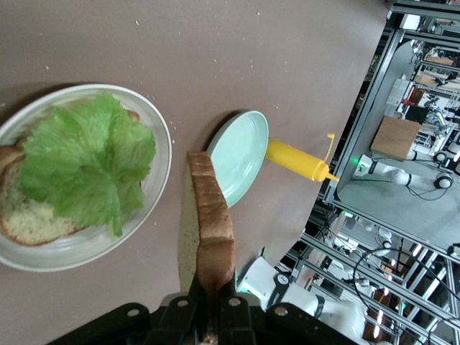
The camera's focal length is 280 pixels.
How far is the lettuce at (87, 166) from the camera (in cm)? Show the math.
Actual span ≈ 11.5 cm
Opposite edges: (54, 213), (126, 112)
Span in pixels = sqrt((126 - 54)^2 + (213 - 112)^2) = 124 px
Distance = focal length * actual span / span in pixels = 280 * 11.5 / 124 = 26.0 cm
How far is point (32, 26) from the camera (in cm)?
21.2
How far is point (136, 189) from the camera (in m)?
0.33
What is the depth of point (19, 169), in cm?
22.1
